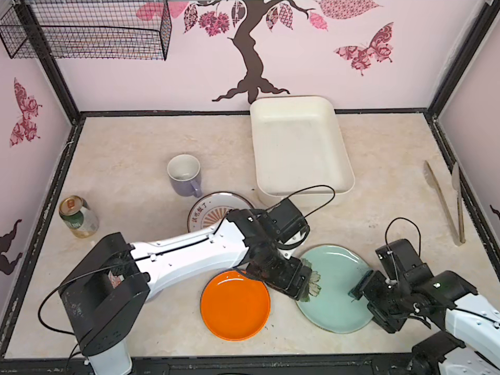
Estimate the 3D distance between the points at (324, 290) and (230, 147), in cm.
47.7
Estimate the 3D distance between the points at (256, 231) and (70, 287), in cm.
27.4
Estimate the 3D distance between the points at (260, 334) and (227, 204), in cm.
32.2
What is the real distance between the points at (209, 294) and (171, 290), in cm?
9.7
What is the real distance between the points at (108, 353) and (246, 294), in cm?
36.4
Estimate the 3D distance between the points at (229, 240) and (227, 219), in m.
0.042
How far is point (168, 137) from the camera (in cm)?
117.6
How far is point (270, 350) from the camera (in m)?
0.800
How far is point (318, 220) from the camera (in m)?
0.987
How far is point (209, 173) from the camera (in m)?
1.096
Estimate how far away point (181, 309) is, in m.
0.845
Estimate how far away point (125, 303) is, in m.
0.431
